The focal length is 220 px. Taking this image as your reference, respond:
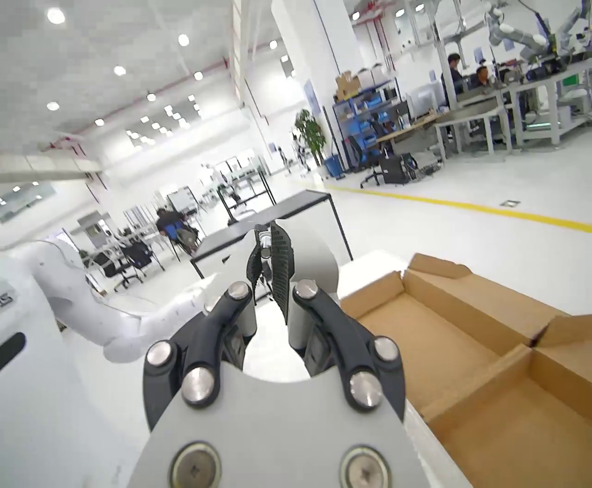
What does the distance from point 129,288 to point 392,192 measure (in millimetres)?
4772

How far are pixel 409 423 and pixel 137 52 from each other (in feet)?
19.813

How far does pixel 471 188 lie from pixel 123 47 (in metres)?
5.916

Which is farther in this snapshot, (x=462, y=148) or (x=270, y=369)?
(x=462, y=148)

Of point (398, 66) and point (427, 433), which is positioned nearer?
point (427, 433)

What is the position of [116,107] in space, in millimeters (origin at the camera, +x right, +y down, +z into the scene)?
(-4032, -3173, 5261)

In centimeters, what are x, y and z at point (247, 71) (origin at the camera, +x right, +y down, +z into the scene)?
(-90.8, -432.9, 563.8)

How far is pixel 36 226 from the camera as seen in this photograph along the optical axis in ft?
16.105

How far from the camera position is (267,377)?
0.553m

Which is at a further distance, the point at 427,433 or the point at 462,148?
the point at 462,148

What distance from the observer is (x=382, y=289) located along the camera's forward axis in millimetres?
607

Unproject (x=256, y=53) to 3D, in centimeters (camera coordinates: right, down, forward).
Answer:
(-65.3, -475.0, 552.6)

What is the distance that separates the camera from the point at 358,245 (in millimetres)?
2415

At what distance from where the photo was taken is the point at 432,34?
317.4 centimetres

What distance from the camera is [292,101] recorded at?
592.5 cm

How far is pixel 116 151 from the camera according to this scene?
222.35 inches

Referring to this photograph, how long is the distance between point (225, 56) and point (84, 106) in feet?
11.347

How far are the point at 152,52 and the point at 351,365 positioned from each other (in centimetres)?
610.6

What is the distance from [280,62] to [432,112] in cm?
414.8

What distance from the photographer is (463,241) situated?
5.618ft

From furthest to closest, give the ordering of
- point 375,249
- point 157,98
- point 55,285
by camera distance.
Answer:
point 157,98, point 375,249, point 55,285

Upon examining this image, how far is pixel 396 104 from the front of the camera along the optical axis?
3597mm

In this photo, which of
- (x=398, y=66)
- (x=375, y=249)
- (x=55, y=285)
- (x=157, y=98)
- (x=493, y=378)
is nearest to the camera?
(x=493, y=378)
